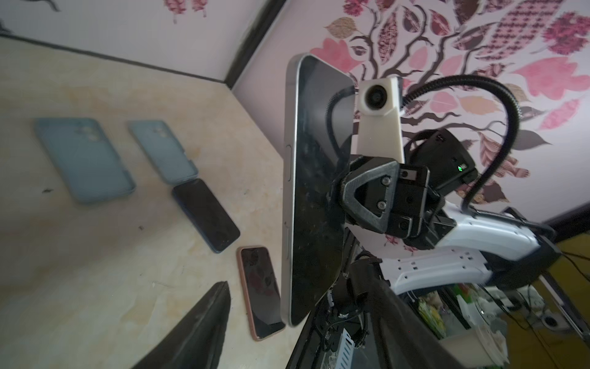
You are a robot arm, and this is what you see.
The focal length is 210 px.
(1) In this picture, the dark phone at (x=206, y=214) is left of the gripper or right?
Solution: left
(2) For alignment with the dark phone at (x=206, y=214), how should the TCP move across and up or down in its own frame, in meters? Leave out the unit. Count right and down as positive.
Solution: (-0.181, 0.160)
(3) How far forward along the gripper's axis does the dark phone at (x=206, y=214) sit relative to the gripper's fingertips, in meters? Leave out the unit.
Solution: 0.273
